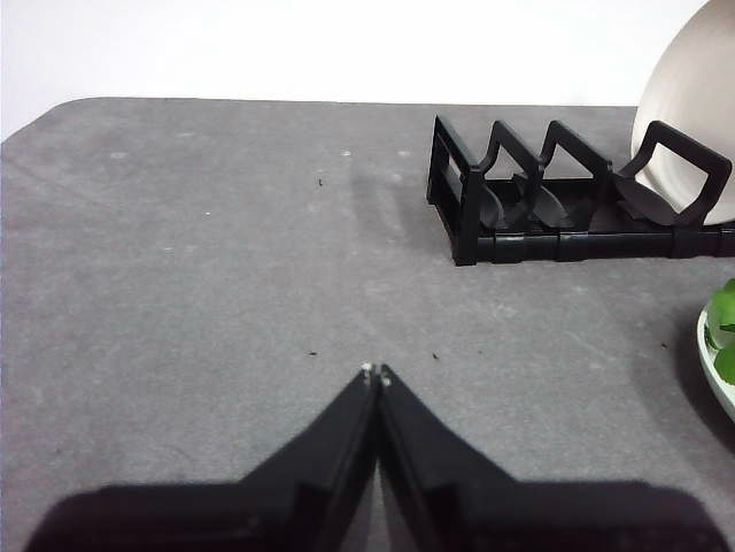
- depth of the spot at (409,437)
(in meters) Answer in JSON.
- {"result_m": 0.091}
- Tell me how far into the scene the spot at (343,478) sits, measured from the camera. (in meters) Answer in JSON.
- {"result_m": 0.083}
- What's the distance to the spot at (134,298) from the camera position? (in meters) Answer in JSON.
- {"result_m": 0.345}
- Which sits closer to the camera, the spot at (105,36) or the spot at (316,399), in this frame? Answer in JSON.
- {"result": "spot at (316,399)"}
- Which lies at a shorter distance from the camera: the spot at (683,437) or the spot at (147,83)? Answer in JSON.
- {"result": "spot at (683,437)"}
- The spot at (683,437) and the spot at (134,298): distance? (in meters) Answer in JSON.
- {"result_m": 0.333}
